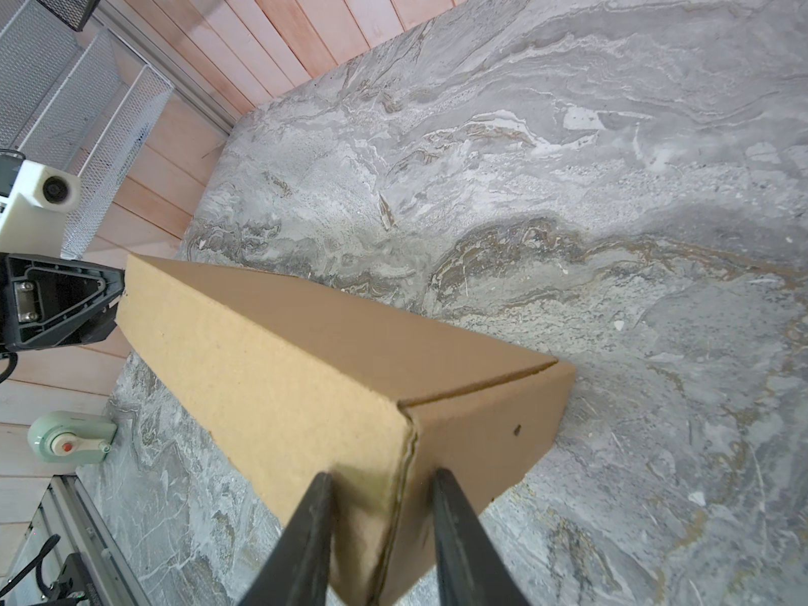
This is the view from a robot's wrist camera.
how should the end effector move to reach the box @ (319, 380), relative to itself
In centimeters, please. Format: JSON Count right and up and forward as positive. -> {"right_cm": -1.7, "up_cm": 2.3, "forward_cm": 1.6}
